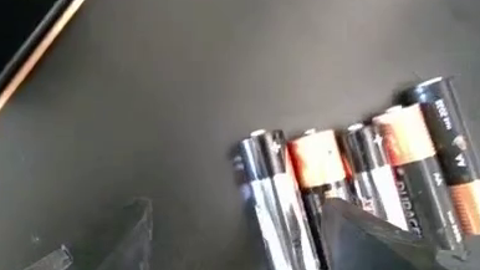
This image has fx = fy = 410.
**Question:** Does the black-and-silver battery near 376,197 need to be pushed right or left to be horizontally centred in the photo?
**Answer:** Left.

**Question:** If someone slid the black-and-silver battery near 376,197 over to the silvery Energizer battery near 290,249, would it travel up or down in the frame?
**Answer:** Down.

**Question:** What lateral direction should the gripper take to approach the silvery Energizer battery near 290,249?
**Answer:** Right.

